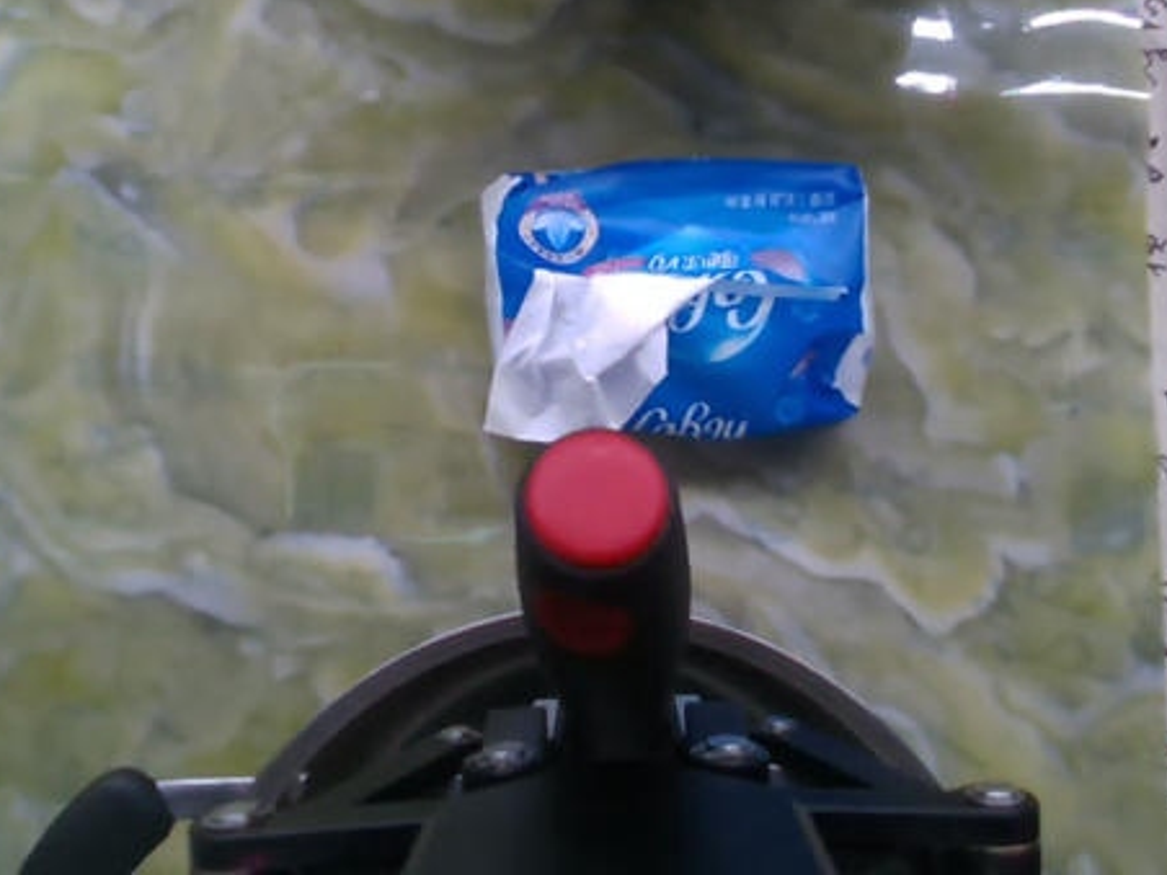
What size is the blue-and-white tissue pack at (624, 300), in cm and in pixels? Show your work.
Physical span ≈ 14.1 cm
Edge pixels: (490, 302), (869, 297)
Span in the image = √((869 − 490)² + (302 − 297)²) = 379 px
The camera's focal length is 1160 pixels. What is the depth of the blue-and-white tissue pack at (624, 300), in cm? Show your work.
Distance from the camera = focal length × physical span ÷ span in the image = 1160 × 14.1 ÷ 379 = 43.2 cm
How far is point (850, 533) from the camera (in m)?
0.470
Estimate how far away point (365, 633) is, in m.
0.457
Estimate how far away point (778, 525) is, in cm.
46.9
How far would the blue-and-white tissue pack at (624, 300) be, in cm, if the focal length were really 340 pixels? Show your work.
Distance from the camera = focal length × physical span ÷ span in the image = 340 × 14.1 ÷ 379 = 12.6 cm
